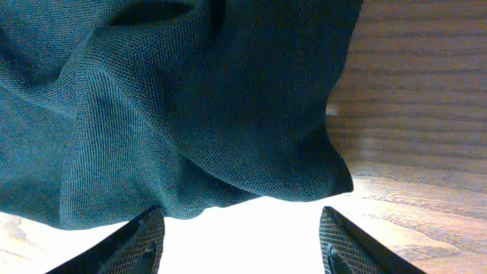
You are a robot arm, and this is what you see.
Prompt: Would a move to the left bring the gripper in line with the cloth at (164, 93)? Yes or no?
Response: yes

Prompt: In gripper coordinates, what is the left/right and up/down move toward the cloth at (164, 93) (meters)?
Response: left 0.025, up 0.050

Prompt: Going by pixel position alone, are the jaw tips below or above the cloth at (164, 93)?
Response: below

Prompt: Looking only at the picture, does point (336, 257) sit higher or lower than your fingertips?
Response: lower

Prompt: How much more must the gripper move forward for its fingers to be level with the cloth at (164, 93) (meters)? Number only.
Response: 0.008

